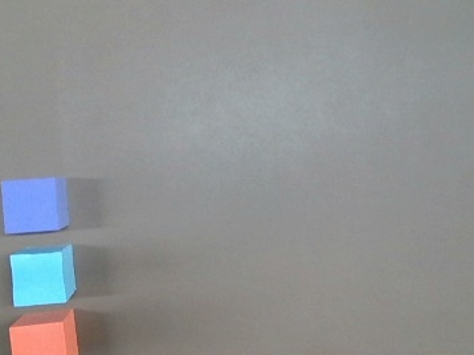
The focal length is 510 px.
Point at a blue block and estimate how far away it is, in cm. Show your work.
Pixel: (43, 270)
Edge pixels: (41, 248), (45, 304)
Size in the image = √((45 - 41)² + (304 - 248)²) = 56 px
Real size ≈ 6.4 cm
Distance = focal length · real size / size in the image = 510 · 6.4 / 56 = 58.3 cm
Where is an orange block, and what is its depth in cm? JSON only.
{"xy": [45, 347], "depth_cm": 58.7}
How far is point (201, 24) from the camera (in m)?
0.635
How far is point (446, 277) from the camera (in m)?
0.681
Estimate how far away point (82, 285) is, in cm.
64.6
